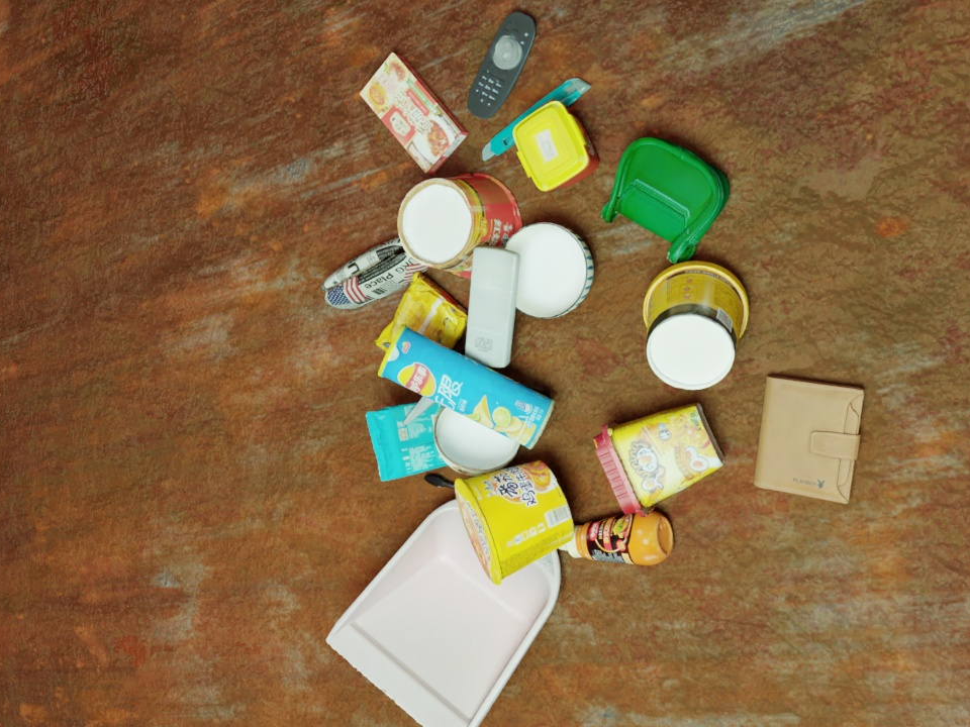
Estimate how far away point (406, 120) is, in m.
1.221
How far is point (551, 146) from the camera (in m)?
1.076
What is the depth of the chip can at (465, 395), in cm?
114.0
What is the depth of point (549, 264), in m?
1.111
